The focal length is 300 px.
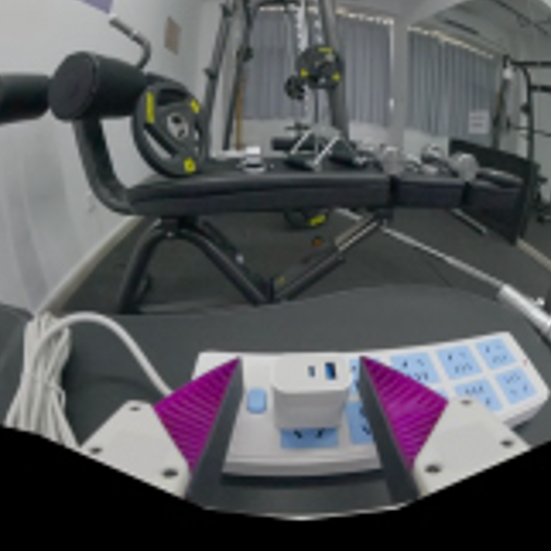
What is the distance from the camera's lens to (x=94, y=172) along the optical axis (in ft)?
2.295

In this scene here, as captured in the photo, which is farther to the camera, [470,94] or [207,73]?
[470,94]

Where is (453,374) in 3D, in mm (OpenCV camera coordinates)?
(141, 84, 202)

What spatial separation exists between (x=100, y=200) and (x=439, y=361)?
868mm

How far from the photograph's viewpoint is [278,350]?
0.890 feet

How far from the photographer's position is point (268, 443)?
0.556 ft

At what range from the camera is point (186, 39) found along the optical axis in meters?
2.300

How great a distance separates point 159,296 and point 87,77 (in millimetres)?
1057

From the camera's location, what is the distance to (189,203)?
62.7 centimetres

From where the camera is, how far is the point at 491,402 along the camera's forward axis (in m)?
0.169

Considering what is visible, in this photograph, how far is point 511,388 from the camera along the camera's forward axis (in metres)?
0.173

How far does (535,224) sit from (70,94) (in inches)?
144.38

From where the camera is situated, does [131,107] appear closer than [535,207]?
Yes

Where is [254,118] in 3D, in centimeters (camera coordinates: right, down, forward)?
(-32.4, -217.9, 377.1)

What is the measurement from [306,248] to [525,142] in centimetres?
474.2

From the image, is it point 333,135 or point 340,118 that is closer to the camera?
point 333,135

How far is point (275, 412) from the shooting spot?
0.161 metres

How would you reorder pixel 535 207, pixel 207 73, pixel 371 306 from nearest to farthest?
pixel 371 306 → pixel 207 73 → pixel 535 207

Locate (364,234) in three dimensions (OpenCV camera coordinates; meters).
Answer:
(0.255, -0.116, 0.830)

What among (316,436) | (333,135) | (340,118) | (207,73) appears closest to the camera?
(316,436)

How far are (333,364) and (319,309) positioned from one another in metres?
0.164

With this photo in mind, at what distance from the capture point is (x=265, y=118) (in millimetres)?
3767

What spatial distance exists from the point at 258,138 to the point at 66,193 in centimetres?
327.6
